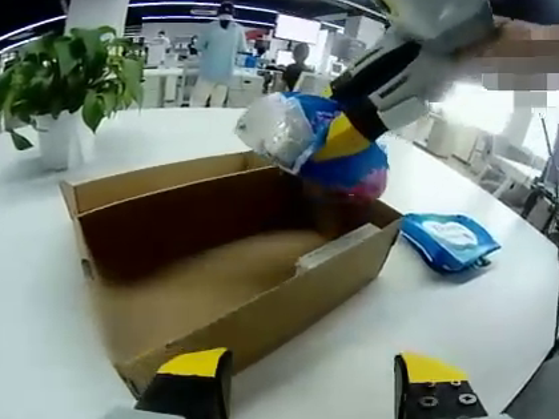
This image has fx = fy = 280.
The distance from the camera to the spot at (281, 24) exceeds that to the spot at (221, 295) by 245.8 cm.
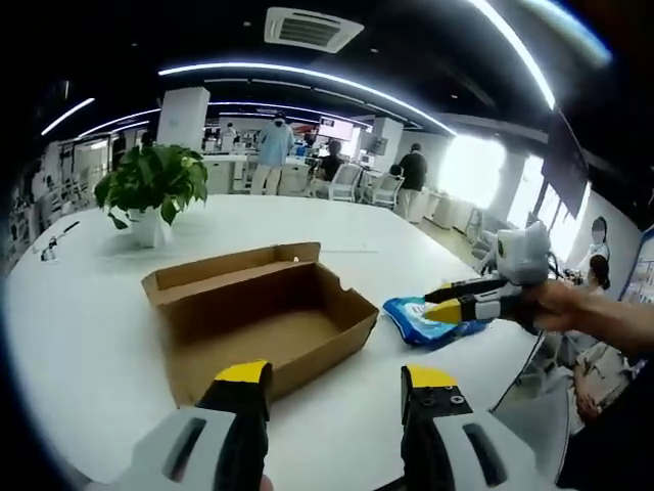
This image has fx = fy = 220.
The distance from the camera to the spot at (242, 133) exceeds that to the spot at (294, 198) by 362.5 cm.
